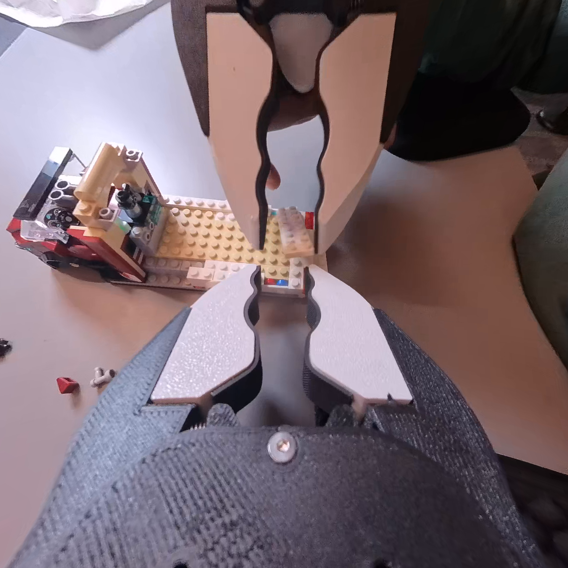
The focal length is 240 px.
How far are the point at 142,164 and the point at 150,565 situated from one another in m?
0.169

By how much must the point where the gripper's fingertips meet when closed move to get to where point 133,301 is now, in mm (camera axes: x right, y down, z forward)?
(-103, 21, 19)

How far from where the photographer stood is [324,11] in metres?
0.097

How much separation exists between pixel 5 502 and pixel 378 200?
1.008 ft

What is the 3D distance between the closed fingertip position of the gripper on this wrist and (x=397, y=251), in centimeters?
10.9

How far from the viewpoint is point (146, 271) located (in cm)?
16.2

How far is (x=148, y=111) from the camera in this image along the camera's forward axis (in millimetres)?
239

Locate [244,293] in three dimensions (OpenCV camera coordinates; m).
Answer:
(-0.017, 0.004, 0.102)

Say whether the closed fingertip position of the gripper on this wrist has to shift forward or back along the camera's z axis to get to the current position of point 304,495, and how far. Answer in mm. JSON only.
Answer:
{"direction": "back", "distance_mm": 101}

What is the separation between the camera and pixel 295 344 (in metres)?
0.161

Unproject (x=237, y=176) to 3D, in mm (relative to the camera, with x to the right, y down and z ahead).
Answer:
(-21, -49, 110)

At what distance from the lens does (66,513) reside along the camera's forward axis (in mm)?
44

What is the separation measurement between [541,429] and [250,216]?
0.727 feet

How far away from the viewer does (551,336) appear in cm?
17.6

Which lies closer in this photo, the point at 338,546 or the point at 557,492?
the point at 338,546

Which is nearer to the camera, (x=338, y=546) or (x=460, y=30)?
(x=338, y=546)

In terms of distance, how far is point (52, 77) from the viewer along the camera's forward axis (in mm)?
247

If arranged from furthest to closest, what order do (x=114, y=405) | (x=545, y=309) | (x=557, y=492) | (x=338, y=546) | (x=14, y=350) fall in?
(x=545, y=309) > (x=14, y=350) > (x=557, y=492) > (x=114, y=405) > (x=338, y=546)

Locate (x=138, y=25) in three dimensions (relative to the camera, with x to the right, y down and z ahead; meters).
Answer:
(-0.181, -0.322, 0.297)

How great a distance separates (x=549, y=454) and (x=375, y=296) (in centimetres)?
13.8

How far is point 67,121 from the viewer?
8.81 inches

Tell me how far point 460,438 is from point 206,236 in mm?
165

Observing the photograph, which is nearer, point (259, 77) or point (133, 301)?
point (259, 77)

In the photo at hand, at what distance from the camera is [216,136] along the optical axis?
10.5 centimetres

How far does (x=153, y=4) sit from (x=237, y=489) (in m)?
0.522

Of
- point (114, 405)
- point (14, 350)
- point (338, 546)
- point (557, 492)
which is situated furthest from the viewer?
point (14, 350)

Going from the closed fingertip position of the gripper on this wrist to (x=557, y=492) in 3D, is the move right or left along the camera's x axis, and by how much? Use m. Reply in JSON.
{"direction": "right", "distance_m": 0.141}
